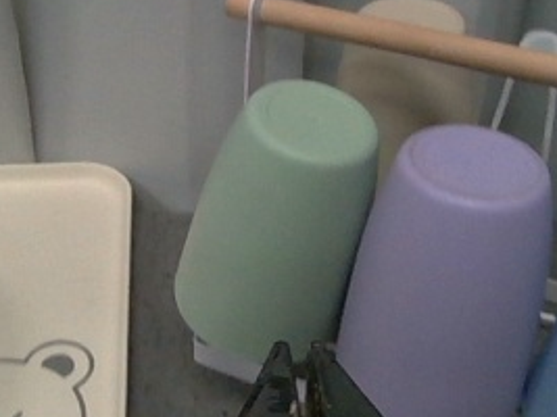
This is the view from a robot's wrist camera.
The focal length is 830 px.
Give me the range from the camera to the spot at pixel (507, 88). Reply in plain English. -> The estimated depth of the spot at pixel (507, 88) from the camera is 37.9cm.
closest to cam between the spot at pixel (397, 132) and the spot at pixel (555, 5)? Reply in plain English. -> The nearer to the camera, of the spot at pixel (397, 132) and the spot at pixel (555, 5), is the spot at pixel (397, 132).
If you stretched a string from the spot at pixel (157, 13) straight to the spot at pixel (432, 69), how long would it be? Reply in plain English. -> A string stretched from the spot at pixel (157, 13) to the spot at pixel (432, 69) would measure 16.9cm.
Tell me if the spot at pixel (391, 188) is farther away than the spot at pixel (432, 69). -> No.
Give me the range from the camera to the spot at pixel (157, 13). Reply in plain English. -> Relative to the camera, the spot at pixel (157, 13) sits at a depth of 46.9cm.
